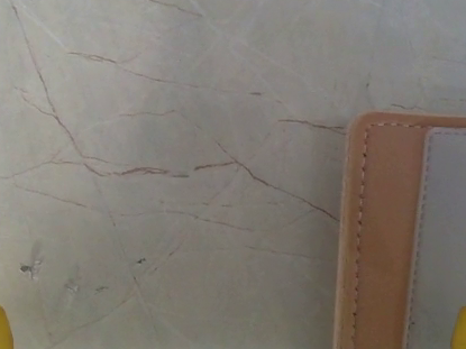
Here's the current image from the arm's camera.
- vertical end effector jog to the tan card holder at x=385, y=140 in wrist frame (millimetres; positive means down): -34
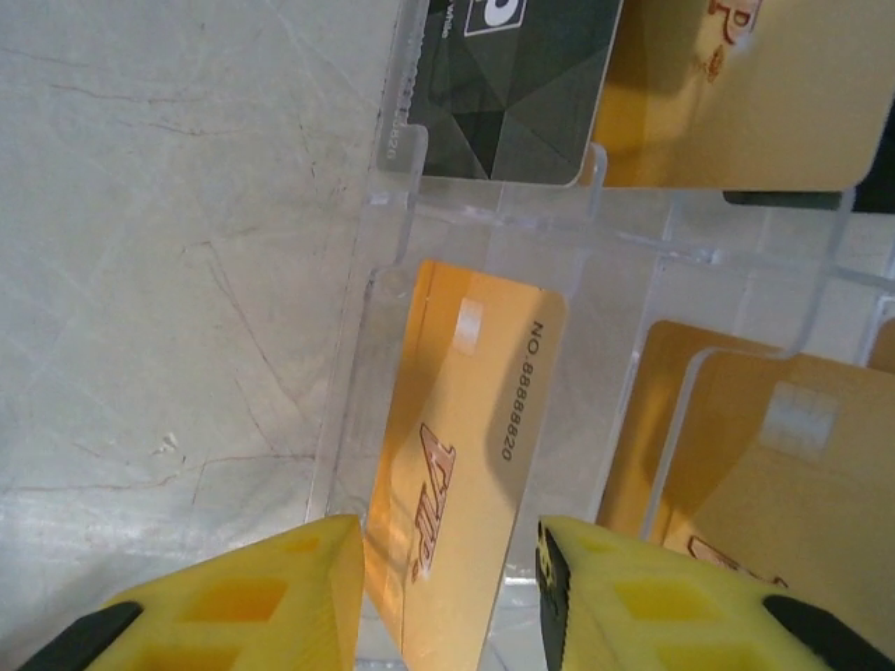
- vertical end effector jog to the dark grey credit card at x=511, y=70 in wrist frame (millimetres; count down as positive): -72
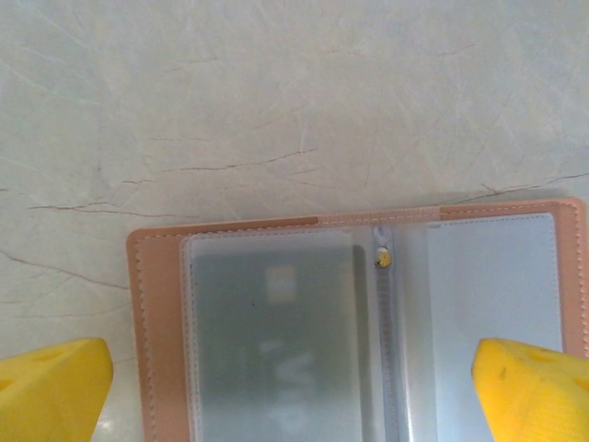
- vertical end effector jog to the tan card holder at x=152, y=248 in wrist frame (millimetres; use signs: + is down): -16
